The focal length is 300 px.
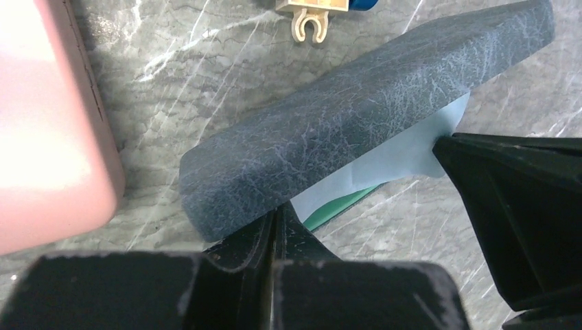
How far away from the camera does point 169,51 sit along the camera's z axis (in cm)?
14.2

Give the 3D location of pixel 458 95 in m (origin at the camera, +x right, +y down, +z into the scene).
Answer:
(0.061, -0.026, 0.107)

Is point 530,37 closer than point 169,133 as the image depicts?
Yes

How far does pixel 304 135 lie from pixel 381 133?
27mm

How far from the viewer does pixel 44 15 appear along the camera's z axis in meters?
0.10

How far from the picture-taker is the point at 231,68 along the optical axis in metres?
0.15

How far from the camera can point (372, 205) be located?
0.22 metres

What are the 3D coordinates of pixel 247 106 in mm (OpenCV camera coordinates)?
(-24, -33, 165)

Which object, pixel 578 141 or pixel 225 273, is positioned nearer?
pixel 225 273

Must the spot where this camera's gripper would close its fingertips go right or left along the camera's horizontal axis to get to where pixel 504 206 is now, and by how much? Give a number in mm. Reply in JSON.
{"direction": "right", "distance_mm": 92}

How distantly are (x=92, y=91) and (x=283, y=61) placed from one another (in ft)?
0.31

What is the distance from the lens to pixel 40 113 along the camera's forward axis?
0.348ft

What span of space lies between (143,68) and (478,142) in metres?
0.16

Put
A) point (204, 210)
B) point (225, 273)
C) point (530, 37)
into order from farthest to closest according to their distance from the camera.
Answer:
point (530, 37) > point (204, 210) > point (225, 273)

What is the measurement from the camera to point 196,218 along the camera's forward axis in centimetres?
8.9

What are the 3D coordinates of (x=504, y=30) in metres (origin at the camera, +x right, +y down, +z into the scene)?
(0.079, -0.050, 0.108)

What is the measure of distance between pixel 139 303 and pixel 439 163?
166 mm

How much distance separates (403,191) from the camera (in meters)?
0.23

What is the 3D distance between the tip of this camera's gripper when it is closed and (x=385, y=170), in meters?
0.06

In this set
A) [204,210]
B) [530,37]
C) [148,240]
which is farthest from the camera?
[148,240]

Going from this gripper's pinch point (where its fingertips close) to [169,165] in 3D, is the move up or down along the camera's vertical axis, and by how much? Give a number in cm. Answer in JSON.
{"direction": "up", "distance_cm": 1.8}

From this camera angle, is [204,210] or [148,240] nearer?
[204,210]

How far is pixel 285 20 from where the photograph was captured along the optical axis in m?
0.16

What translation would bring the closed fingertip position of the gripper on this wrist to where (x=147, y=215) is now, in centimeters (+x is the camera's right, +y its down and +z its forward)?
(-7.2, 0.9, 1.3)

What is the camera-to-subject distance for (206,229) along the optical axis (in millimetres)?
90

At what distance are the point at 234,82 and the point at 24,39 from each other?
0.08 metres
